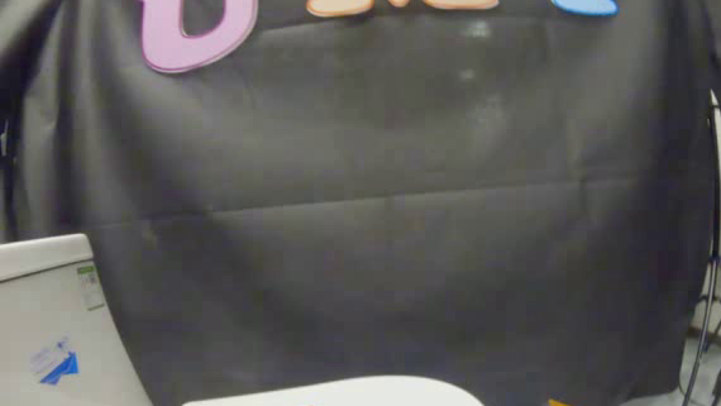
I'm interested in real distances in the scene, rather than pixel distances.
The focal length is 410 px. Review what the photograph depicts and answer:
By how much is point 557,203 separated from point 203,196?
59.8cm

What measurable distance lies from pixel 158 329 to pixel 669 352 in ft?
3.775

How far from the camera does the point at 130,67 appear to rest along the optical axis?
2.297 ft

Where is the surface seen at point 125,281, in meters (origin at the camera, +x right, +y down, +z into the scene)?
(-0.442, 0.145, 0.670)

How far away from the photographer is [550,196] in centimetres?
64.4

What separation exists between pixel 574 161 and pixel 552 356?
1.346ft

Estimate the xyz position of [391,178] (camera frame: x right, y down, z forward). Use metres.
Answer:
(0.048, -0.044, 0.656)

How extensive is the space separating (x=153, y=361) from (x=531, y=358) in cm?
72.7

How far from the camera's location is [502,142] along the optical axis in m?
0.652

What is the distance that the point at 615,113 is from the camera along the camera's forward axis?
0.646 meters

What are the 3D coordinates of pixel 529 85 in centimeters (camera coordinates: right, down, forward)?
(28.4, -24.7, 66.2)

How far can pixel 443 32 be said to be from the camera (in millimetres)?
666

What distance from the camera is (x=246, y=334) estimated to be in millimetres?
679

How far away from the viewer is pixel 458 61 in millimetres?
662

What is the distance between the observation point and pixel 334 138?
66.5 cm

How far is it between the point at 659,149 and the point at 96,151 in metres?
1.078

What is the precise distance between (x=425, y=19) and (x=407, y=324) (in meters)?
0.610

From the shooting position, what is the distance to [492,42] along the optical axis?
664mm
